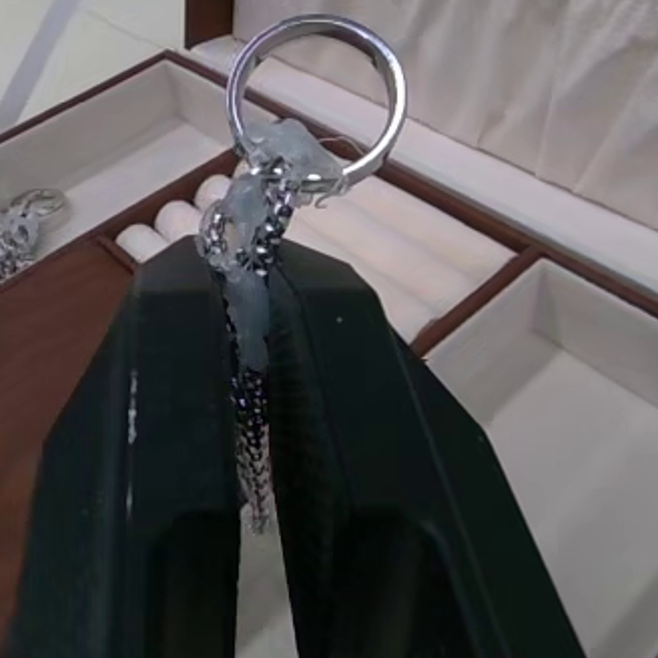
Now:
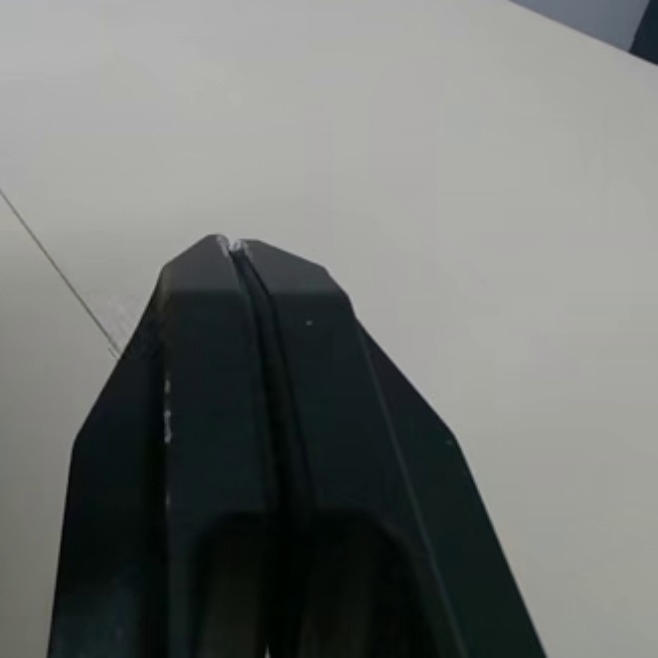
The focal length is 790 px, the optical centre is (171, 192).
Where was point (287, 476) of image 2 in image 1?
on the gripper
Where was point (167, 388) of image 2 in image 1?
on the gripper
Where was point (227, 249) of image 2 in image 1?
on the gripper
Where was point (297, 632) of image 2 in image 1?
on the gripper
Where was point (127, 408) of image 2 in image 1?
on the gripper
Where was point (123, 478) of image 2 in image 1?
on the gripper
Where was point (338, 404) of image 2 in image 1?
on the gripper
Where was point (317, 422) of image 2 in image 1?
on the gripper
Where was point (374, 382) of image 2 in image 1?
on the gripper
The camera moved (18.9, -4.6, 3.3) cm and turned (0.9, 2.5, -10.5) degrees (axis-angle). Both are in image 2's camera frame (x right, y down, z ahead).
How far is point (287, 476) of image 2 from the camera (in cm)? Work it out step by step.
In image 1: it moves with the camera, so can't triangulate
Depth by eye ≈ 6.0 cm
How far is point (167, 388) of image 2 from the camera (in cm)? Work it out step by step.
In image 1: it moves with the camera, so can't triangulate
Depth by eye ≈ 6.5 cm
